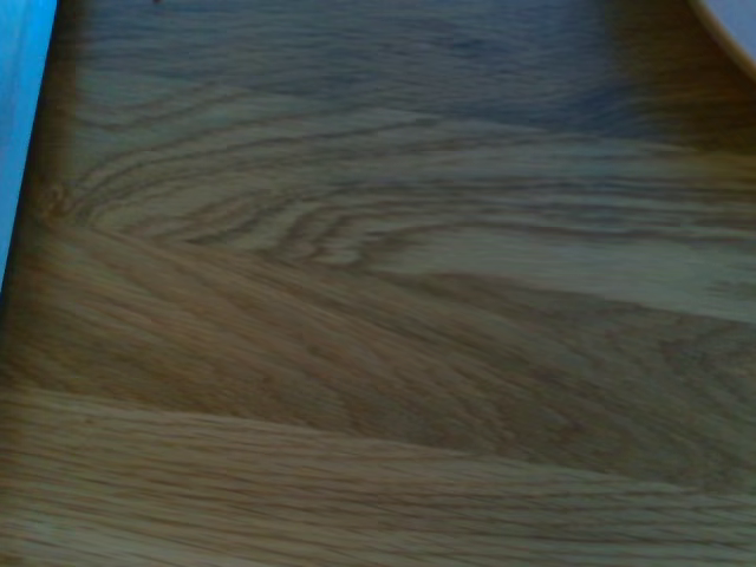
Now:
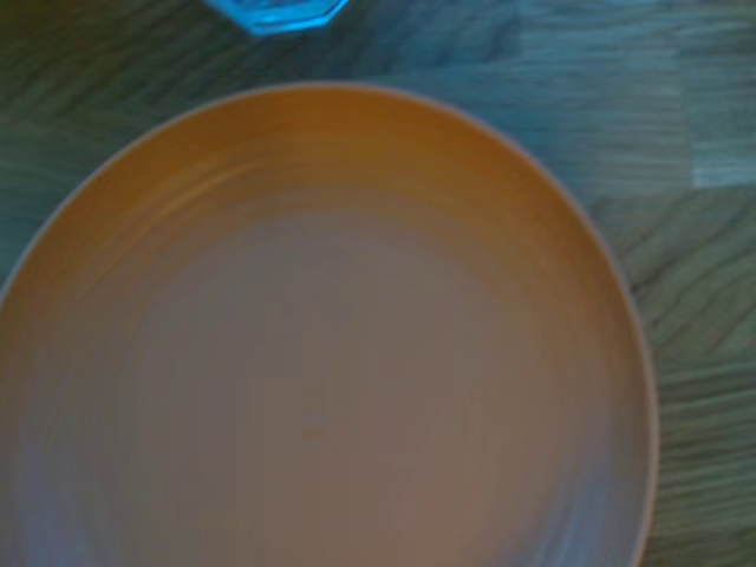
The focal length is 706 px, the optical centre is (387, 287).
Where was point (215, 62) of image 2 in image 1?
out of view
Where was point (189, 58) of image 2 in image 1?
out of view
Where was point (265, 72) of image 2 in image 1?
out of view
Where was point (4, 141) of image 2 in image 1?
out of view
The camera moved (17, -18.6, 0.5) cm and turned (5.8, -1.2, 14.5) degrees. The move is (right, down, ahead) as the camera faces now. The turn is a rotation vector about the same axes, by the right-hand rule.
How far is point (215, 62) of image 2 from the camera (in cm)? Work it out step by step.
Same point in image 1: out of view, so can't triangulate
Depth ≈ 22.6 cm
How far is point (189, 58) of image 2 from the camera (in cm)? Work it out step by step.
Same point in image 1: out of view, so can't triangulate
Depth ≈ 22.6 cm
